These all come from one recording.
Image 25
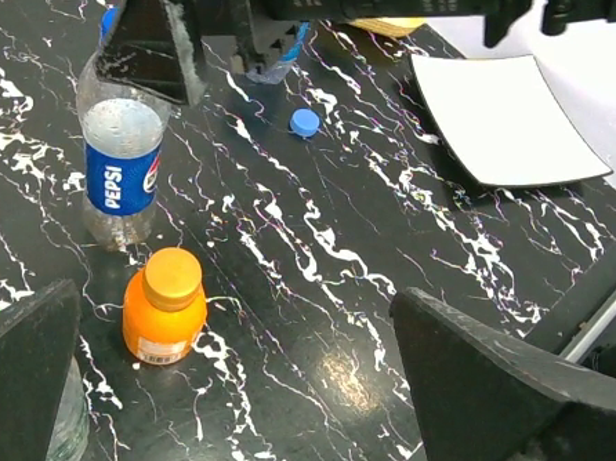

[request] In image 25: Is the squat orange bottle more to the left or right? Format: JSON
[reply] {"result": "left"}
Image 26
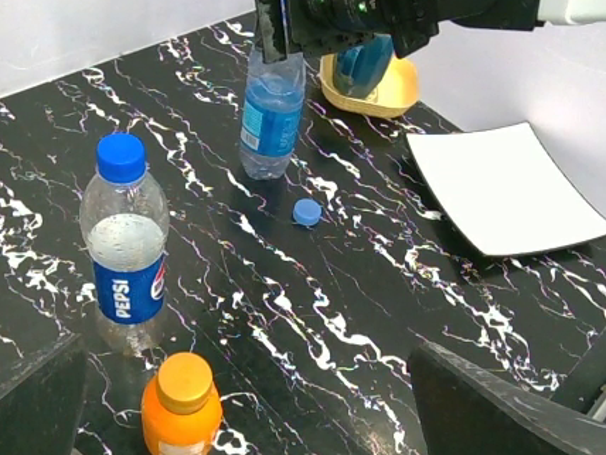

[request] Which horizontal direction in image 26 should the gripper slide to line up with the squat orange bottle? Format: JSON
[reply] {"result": "left"}
